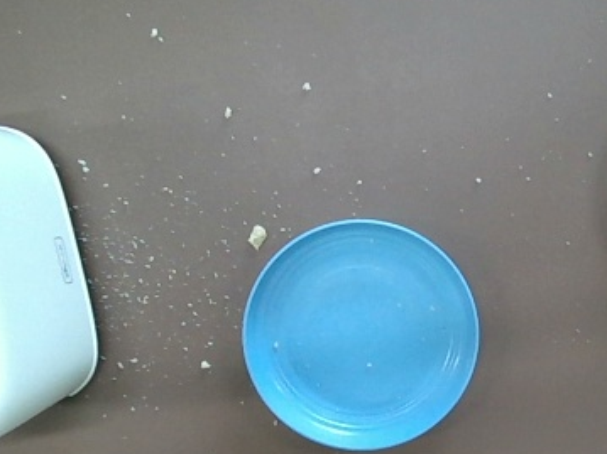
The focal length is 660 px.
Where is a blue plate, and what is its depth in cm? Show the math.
Location: (362, 328)
Endpoints: (244, 335), (477, 335)
Apparent size = 477 - 244 = 233 px
True size ≈ 19.7 cm
Depth = focal length * true size / apparent size = 660 * 19.7 / 233 = 55.8 cm
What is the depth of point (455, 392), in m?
0.563
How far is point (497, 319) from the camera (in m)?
0.576
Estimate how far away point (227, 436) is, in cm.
58.3
